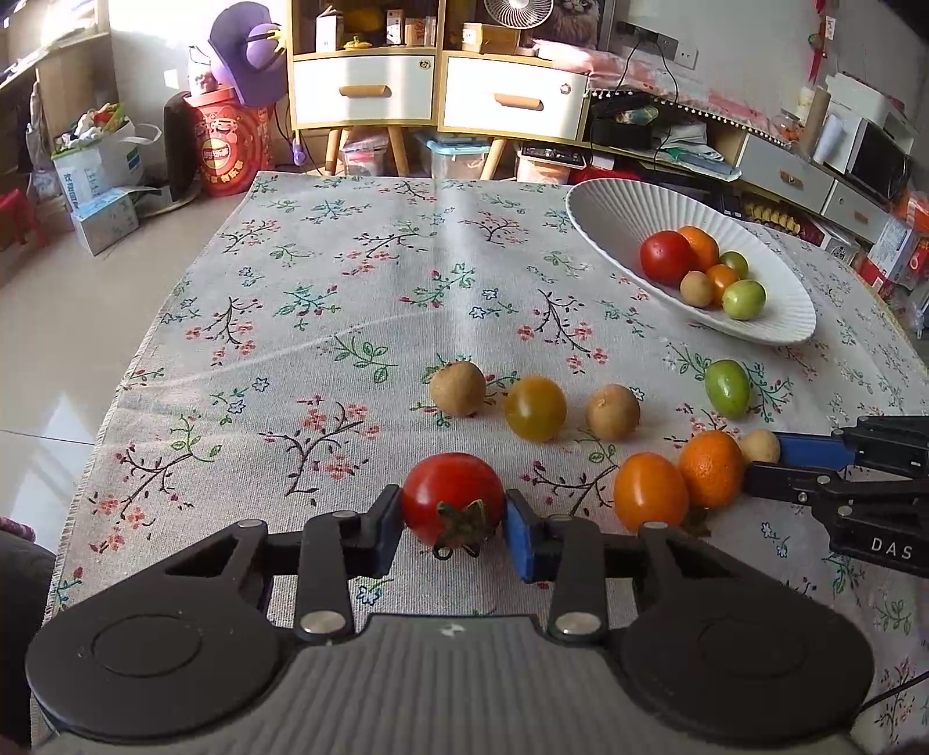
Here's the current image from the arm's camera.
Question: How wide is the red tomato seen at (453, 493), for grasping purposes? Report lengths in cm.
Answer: 3.4 cm.

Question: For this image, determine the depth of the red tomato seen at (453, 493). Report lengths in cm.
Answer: 13.6 cm.

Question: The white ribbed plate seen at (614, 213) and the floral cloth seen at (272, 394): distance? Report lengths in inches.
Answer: 10.9 in.

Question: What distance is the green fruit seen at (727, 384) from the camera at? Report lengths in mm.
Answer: 203 mm.

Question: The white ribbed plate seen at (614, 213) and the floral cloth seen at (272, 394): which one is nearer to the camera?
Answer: The floral cloth.

